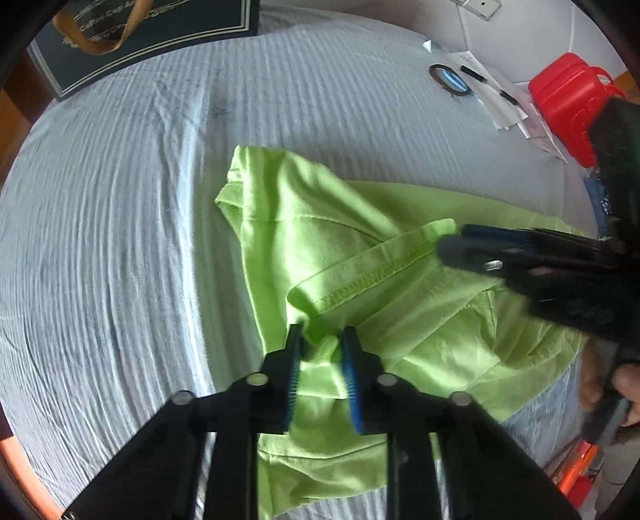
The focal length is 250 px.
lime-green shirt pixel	x=360, y=280
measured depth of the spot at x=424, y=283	13.0 cm
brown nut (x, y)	Not in frame
